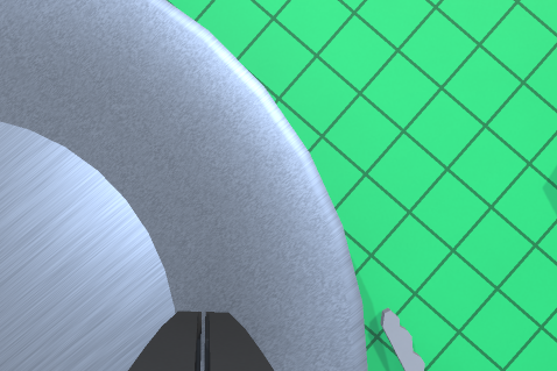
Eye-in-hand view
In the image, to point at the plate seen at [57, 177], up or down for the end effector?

Up.

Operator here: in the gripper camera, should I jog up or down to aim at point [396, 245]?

Up.

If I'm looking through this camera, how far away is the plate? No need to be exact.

6 in.

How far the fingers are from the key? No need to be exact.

2 in.

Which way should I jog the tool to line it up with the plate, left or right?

Left.

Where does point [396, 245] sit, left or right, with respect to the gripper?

Right.

